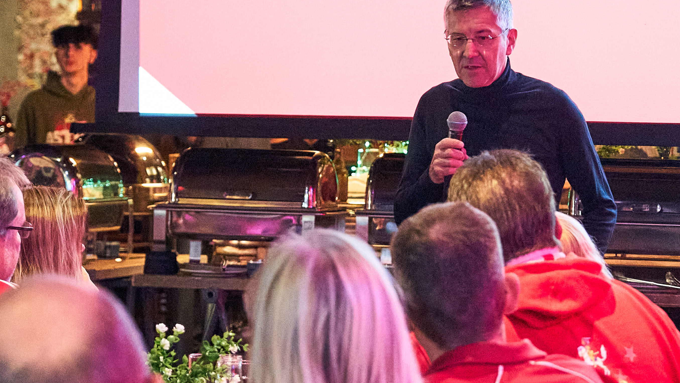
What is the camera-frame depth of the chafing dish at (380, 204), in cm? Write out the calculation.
Edges: (385, 154), (374, 245)
Physical size across the line of sight ≈ 32.4 cm
Apparent size = √((385 − 374)² + (245 − 154)²) = 92 px
Focal length ≈ 1580 px
Distance from the camera = focal length × physical size ÷ apparent size = 1580 × 32.4 ÷ 92 = 556.4 cm
